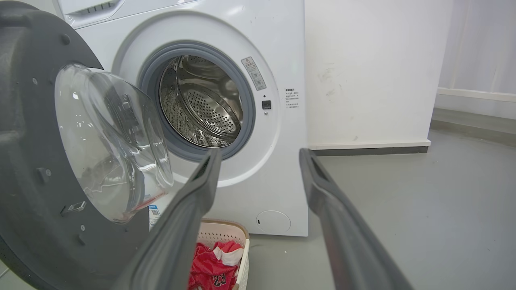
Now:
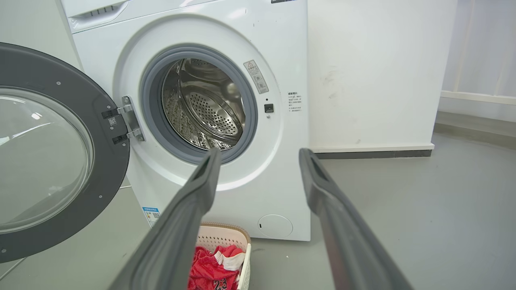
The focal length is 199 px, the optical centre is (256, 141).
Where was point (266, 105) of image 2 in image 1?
[263, 102]
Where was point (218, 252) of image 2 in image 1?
[217, 248]
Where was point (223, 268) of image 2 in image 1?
[221, 264]
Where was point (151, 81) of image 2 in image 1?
[149, 78]
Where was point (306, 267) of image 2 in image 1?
[304, 262]
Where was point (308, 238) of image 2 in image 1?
[306, 234]
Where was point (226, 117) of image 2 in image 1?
[224, 114]
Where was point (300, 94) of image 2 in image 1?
[297, 90]
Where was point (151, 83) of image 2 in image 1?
[149, 80]
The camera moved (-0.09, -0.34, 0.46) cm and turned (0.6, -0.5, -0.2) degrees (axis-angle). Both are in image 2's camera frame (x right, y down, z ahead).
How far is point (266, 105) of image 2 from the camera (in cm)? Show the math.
In image 1: (263, 102)
Lens distortion: small
Without the rotation = (263, 102) rotated by (-0.6, 0.5, 0.2) degrees = (265, 104)
Disparity in x = 265 − 266 = -1 px, too small to triangulate
Estimated depth ≈ 50.3 cm
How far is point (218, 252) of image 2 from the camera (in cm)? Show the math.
In image 1: (217, 248)
Lens distortion: small
Without the rotation = (217, 248) rotated by (-0.6, 0.5, 0.2) degrees = (218, 250)
Disparity in y = 250 − 252 = -2 px, too small to triangulate
Estimated depth ≈ 56.1 cm
